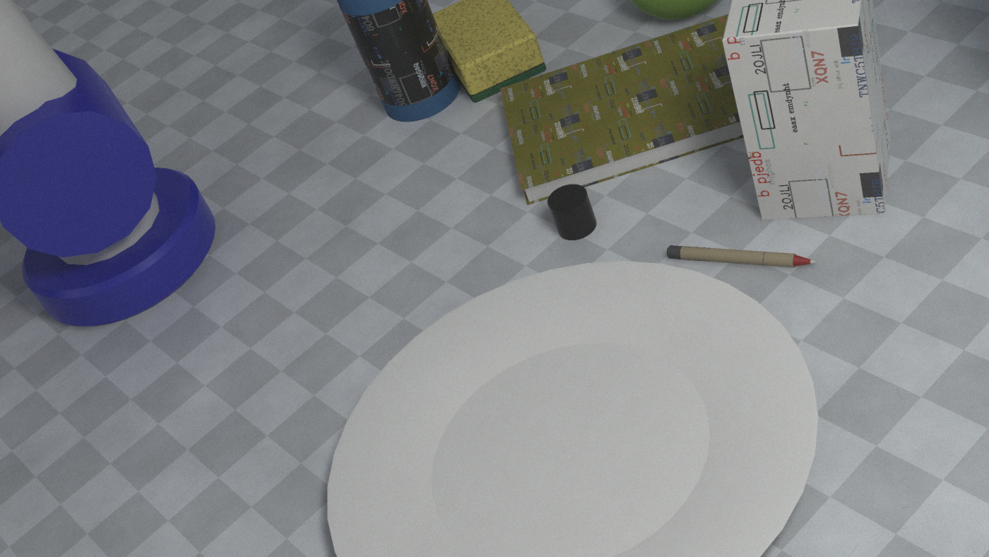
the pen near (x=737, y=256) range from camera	29.4in
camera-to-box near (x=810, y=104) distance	27.7in
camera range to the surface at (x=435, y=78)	37.2in
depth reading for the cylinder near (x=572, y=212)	31.3in
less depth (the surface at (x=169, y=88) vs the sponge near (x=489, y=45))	the sponge near (x=489, y=45)
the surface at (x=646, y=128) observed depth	33.4in
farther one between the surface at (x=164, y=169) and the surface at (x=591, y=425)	the surface at (x=164, y=169)
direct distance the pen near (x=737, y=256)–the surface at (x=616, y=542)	7.8in
